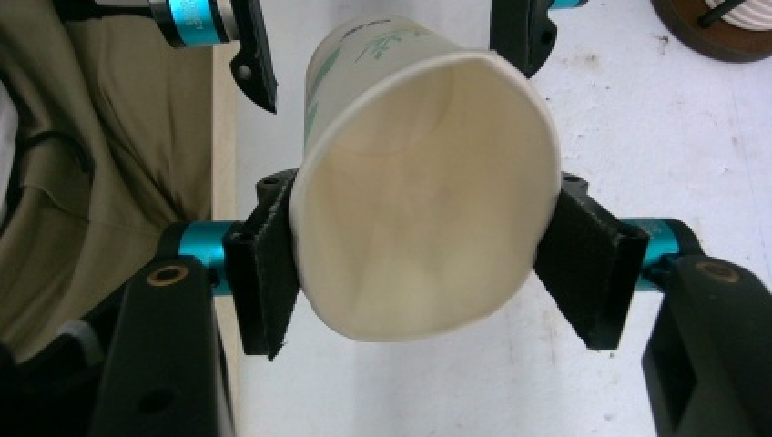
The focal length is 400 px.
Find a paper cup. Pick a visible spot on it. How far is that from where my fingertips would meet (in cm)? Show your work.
Where the fingertips would meet: pixel (416, 241), depth: about 11.2 cm
Paper cup: pixel (426, 184), depth: about 12.3 cm
Forward = object depth - fingertip depth = 12.3 - 11.2 = 1.1 cm
Right of the fingertips: about 0.4 cm
Down from the fingertips: about -1.7 cm
Straight-line distance = sqrt(forward^2 + right^2 + down^2) = sqrt(1.1^2 + 0.4^2 + (-1.7)^2) = 2.1 cm
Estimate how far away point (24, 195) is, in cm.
24.9
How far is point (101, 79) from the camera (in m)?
0.30
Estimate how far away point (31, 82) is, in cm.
27.0
